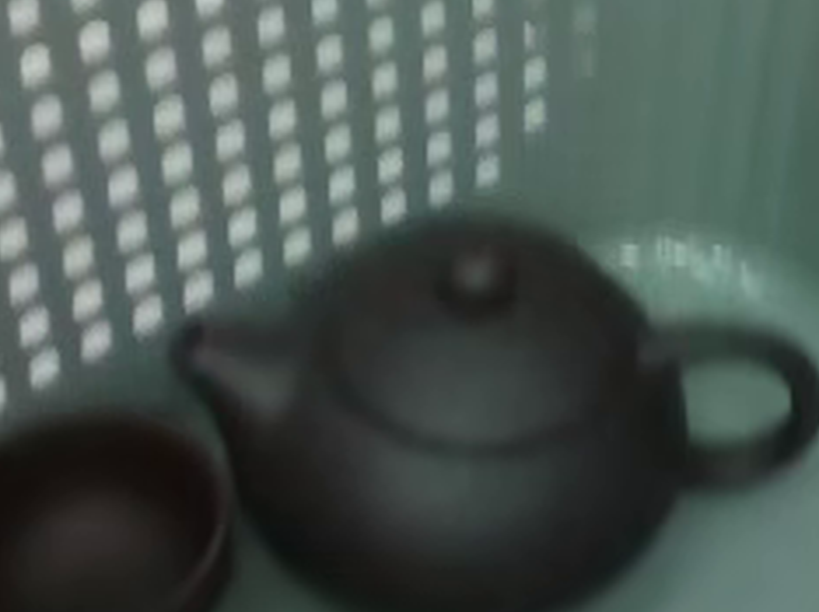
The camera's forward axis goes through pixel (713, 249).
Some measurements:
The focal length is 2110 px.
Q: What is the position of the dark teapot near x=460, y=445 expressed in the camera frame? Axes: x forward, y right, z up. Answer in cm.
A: (35.5, -4.2, -3.2)
